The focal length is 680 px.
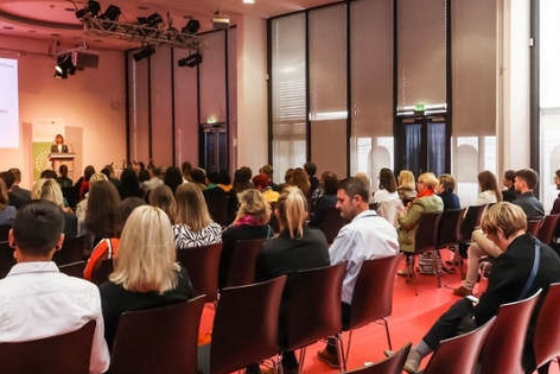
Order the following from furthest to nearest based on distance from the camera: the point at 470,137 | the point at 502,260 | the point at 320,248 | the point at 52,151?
1. the point at 52,151
2. the point at 470,137
3. the point at 320,248
4. the point at 502,260

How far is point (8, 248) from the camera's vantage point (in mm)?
5447

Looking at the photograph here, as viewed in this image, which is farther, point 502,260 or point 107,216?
point 107,216

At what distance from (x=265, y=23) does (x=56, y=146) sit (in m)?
6.98

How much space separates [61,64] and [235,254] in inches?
477

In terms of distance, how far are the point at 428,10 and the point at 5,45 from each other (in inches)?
452

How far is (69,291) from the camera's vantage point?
292 centimetres

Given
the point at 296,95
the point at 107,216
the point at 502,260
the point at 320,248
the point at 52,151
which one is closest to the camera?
the point at 502,260

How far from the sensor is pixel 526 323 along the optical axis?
3164 mm

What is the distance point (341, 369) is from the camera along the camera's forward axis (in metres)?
4.69

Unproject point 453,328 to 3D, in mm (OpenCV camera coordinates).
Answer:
(996, 807, 3752)

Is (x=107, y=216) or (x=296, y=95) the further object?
(x=296, y=95)

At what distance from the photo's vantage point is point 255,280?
16.5ft

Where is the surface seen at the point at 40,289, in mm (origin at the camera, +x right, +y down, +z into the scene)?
(-968, 424, 2855)

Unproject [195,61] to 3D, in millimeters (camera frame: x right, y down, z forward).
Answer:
(-1803, -2718, 15348)

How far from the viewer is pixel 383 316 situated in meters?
4.74

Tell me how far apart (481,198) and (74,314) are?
20.2 feet

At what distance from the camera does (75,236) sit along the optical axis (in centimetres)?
611

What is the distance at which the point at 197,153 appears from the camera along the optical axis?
17.9 metres

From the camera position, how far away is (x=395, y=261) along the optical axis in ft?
15.0

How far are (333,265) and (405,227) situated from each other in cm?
349

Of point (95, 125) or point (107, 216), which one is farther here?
point (95, 125)

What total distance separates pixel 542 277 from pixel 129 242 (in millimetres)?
2156
